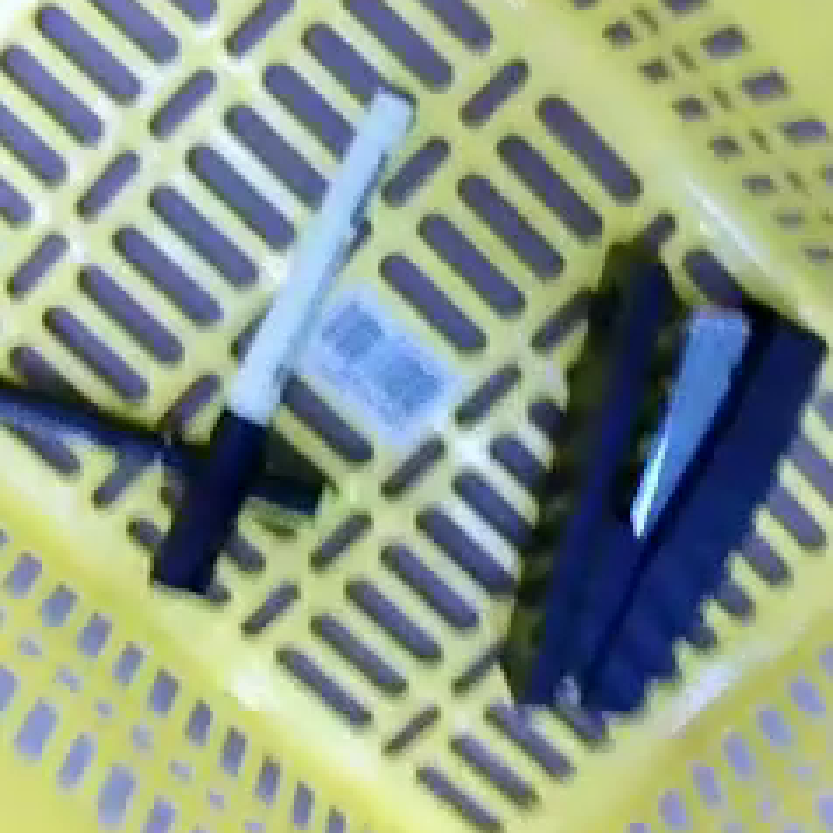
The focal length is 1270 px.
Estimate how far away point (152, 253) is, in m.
0.312
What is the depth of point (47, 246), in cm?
31.1
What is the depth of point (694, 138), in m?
0.292
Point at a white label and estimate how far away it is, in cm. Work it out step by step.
Position in the image: (390, 383)
Opposite edges: (324, 319), (430, 425)
Apparent span = sqrt((430 - 324)^2 + (425 - 319)^2) = 150 px
True span: about 3.8 cm
Depth = focal length * true span / apparent span = 1270 * 3.8 / 150 = 32.2 cm
